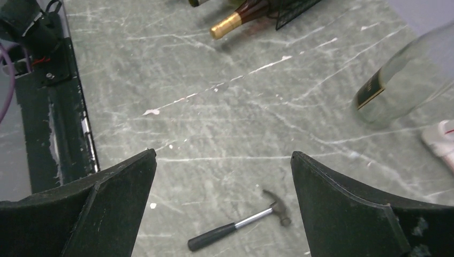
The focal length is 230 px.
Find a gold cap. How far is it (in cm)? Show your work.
Position in the image: (231, 23)
Edges: (211, 36), (240, 16)
Span in the image = √((240 − 211)² + (36 − 16)²) = 35 px
Actual span ≈ 6.9 cm
Distance from the camera = focal length × actual span ÷ span in the image = 230 × 6.9 ÷ 35 = 45.3 cm
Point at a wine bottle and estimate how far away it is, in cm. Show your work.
Position in the image: (413, 77)
Edges: (395, 53), (425, 102)
Span in the image = √((425 − 395)² + (102 − 53)²) = 57 px
Actual span ≈ 7.9 cm
Distance from the camera = focal length × actual span ÷ span in the image = 230 × 7.9 ÷ 57 = 31.9 cm
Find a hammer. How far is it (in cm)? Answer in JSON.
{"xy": [207, 238], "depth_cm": 36.6}
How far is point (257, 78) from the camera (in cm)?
47.6
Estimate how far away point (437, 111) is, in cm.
43.8
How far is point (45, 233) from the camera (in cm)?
6.3
